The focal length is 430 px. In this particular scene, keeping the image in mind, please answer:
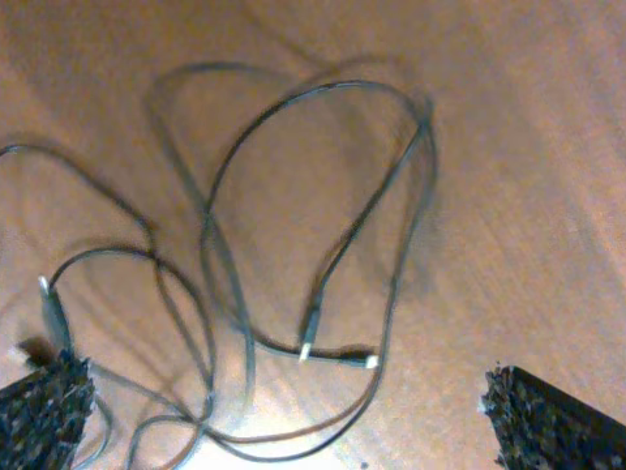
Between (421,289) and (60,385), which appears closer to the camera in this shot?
(60,385)

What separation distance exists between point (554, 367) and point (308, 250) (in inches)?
8.95

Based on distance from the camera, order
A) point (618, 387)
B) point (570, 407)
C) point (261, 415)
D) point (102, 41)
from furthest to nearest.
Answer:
1. point (618, 387)
2. point (261, 415)
3. point (102, 41)
4. point (570, 407)

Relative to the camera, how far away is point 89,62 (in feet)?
0.875

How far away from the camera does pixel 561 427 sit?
7.6 cm

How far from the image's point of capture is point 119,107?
273 mm

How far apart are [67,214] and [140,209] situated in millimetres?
48

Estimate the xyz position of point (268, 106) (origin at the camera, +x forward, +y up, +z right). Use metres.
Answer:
(0.287, 0.087, -0.031)

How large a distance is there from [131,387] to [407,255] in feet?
0.727

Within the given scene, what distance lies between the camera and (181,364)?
30.1cm

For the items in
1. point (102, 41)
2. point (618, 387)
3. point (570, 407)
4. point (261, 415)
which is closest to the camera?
point (570, 407)

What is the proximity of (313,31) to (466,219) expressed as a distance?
174 mm

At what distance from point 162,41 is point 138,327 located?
19.3 cm

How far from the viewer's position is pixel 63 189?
27.4 cm

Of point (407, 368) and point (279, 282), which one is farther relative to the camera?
point (407, 368)

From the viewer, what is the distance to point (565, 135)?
325mm

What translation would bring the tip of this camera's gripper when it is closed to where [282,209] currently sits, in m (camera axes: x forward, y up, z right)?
(0.203, 0.052, -0.018)

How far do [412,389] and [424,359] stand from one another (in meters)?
0.026

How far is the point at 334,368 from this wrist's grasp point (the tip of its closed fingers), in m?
0.234

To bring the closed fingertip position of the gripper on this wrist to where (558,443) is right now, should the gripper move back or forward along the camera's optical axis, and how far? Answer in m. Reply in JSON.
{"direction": "back", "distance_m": 0.018}

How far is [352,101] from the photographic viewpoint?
0.972 ft

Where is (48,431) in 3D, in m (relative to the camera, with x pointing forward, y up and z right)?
(0.078, -0.037, -0.050)

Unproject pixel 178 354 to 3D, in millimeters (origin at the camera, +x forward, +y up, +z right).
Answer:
(299, -85, -97)

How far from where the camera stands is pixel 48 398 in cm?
7.7

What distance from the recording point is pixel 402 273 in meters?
0.318

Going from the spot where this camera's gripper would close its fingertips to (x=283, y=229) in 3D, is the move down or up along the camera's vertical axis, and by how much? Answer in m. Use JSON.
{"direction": "up", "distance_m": 0.038}
